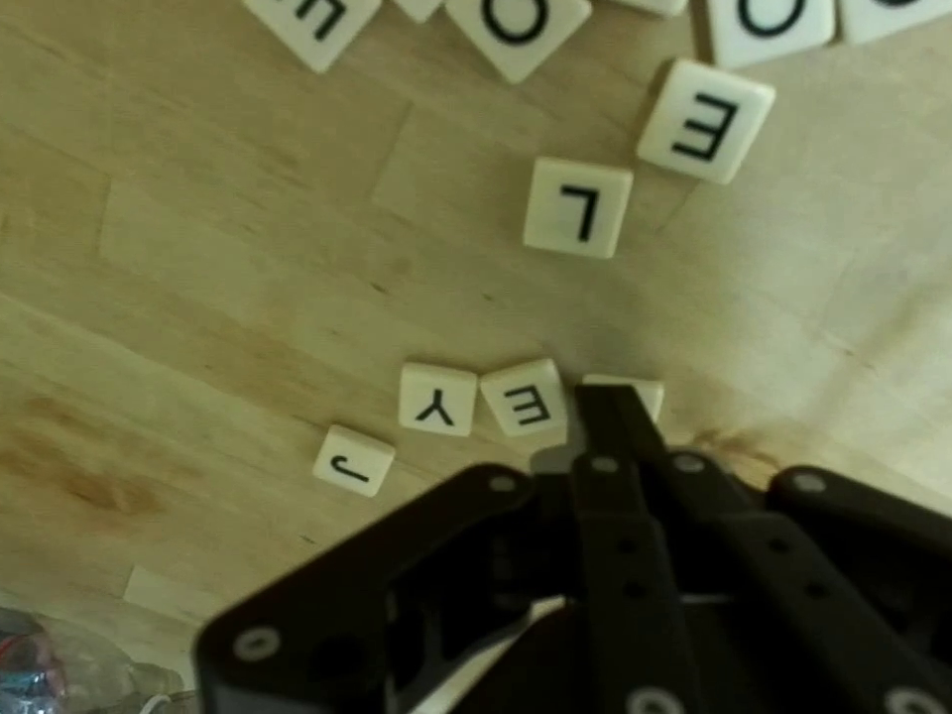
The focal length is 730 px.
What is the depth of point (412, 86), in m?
0.138
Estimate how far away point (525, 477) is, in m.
0.122
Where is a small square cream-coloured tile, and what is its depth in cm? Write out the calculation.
Position in the image: (712, 107)
Opposite edges: (658, 101), (752, 142)
Apparent size = √((752 - 658)² + (142 - 101)²) = 103 px
True size ≈ 1.9 cm
Depth = focal length · true size / apparent size = 730 · 1.9 / 103 = 13.5 cm
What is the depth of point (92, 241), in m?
0.168
